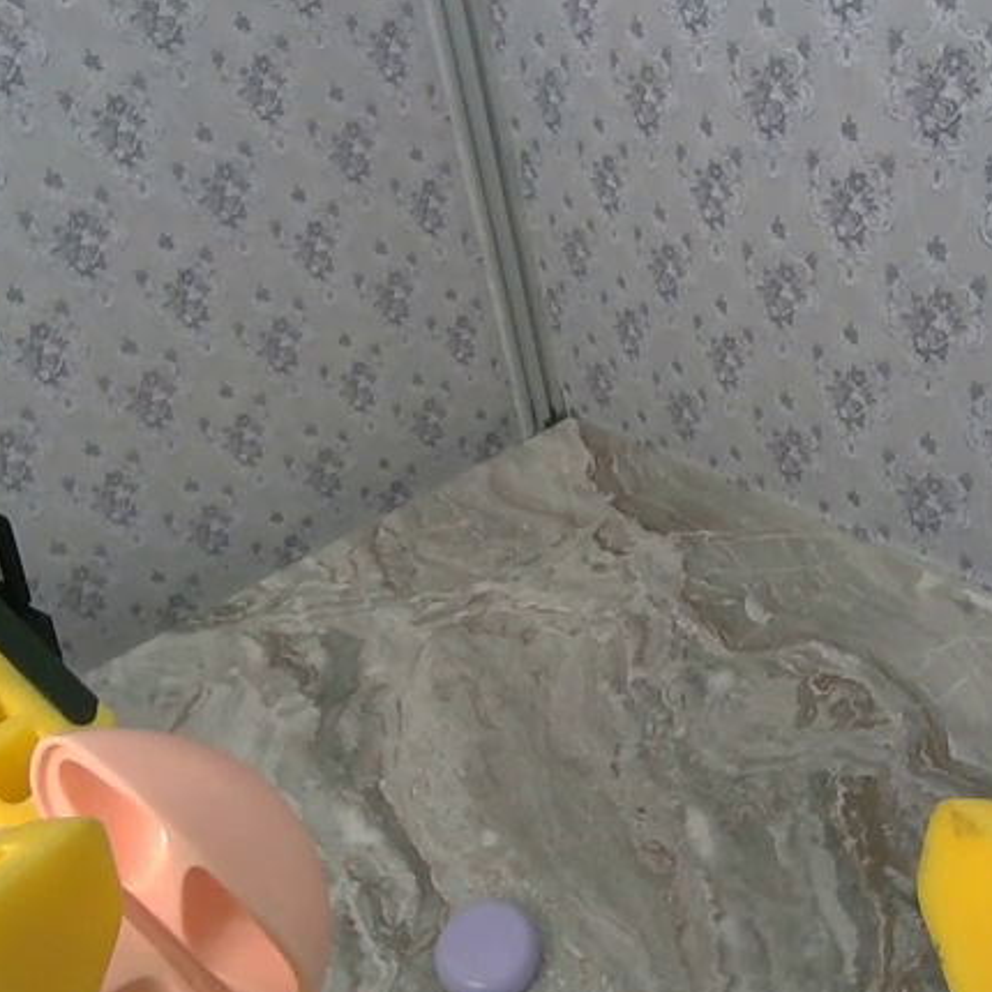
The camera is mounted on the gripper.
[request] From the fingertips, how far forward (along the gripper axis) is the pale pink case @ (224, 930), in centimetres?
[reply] 0.6 cm
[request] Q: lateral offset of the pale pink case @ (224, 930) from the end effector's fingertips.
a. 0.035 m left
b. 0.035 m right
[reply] a
